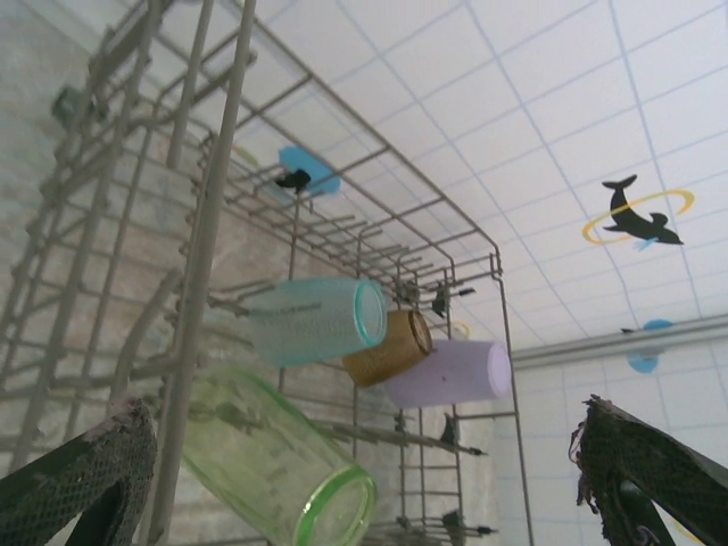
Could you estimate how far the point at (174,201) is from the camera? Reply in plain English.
The estimated depth of the point at (174,201) from the camera is 40.6 centimeters.

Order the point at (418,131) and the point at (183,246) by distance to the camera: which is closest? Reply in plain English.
Of the point at (418,131) and the point at (183,246), the lower depth value goes to the point at (183,246).

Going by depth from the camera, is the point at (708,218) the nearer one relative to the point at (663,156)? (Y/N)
N

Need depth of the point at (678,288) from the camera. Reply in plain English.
The distance from the camera to the point at (678,288) is 69.4 centimeters.

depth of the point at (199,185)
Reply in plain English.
The camera is separated from the point at (199,185) by 42.7 centimeters.

